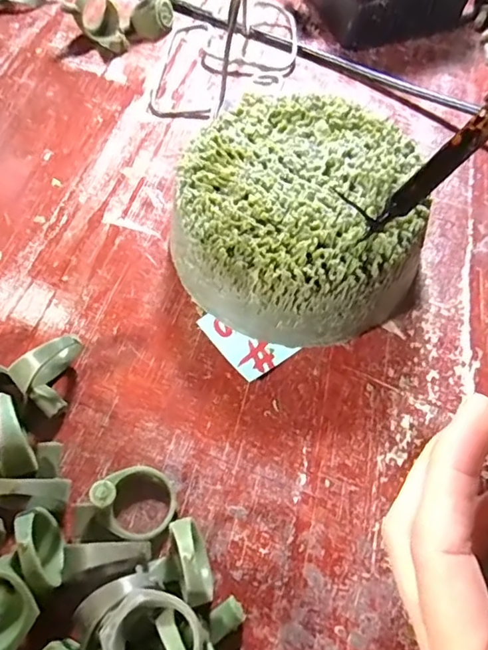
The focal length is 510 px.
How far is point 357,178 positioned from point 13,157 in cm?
17.9

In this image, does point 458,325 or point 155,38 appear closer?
point 458,325

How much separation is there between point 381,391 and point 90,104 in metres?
0.218

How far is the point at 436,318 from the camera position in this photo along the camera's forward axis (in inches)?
8.74

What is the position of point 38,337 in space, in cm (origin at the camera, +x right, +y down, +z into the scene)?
(-8.8, 0.5, 21.7)

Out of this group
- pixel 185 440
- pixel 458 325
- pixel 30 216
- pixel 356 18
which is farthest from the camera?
pixel 356 18

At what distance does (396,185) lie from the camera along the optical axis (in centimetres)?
19.9

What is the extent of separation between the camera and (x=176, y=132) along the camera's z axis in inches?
10.66

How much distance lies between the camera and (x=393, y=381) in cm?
20.8

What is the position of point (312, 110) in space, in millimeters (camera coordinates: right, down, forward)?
(29, -93, 219)

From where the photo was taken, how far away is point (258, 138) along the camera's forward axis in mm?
212

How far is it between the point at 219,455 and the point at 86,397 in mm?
59

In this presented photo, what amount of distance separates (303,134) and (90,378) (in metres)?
0.134

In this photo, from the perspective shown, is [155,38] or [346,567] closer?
[346,567]

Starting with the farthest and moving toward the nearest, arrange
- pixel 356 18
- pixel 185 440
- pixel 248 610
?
1. pixel 356 18
2. pixel 185 440
3. pixel 248 610

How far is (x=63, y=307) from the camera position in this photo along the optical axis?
22.4 centimetres

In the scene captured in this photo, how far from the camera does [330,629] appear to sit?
169 millimetres

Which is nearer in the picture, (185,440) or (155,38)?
(185,440)

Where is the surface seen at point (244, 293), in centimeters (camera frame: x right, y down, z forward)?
(0.0, -1.2, 19.3)

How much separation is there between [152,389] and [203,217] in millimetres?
72

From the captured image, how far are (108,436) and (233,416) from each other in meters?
0.049

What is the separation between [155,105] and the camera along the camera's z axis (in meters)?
0.280

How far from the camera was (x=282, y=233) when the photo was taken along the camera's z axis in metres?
0.189
